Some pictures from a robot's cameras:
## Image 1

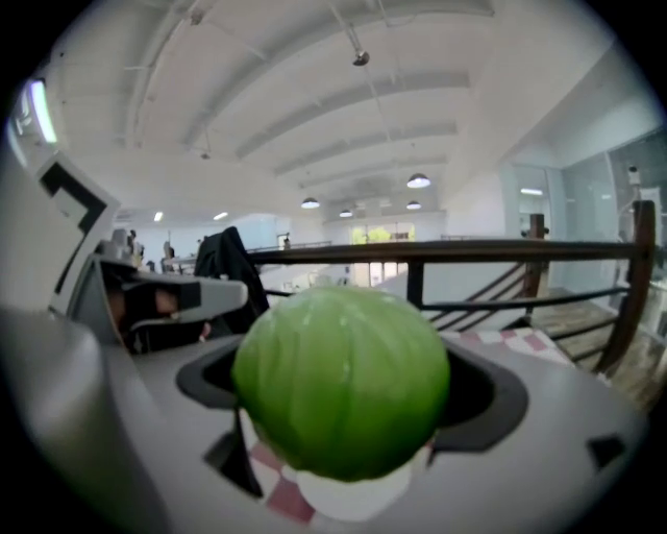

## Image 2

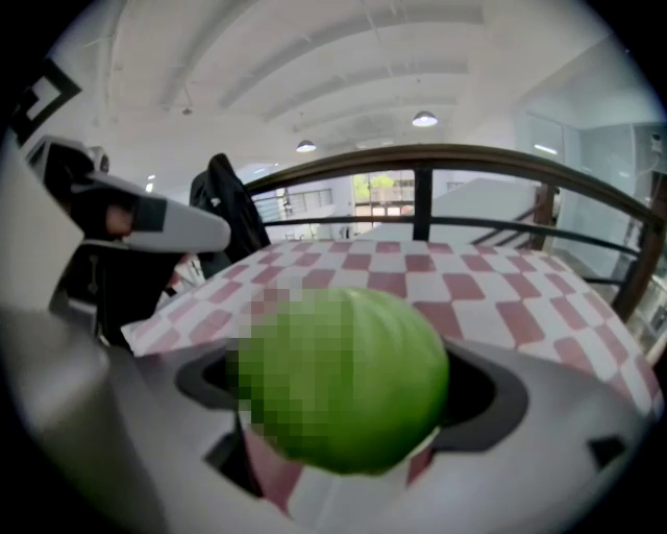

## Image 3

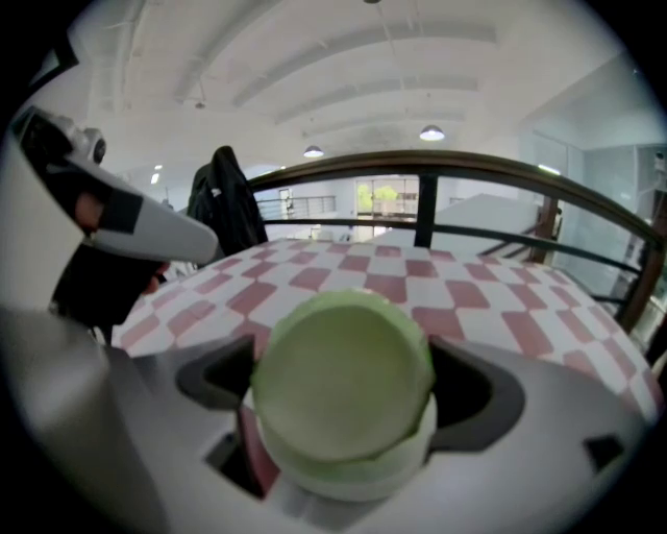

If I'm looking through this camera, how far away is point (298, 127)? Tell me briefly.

Its depth is about 389.1 cm.

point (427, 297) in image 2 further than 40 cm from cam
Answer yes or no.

no

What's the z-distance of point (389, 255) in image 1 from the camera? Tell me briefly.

Around 50.2 cm.

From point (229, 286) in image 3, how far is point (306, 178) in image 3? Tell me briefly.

roughly 48.2 cm

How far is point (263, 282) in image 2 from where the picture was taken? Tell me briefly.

Estimated at 32.7 cm.

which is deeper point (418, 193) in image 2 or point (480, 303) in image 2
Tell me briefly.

The more distant is point (418, 193) in image 2.

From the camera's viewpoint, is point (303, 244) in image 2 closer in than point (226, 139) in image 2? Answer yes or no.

yes

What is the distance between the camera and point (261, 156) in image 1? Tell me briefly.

Its depth is about 344.3 cm.

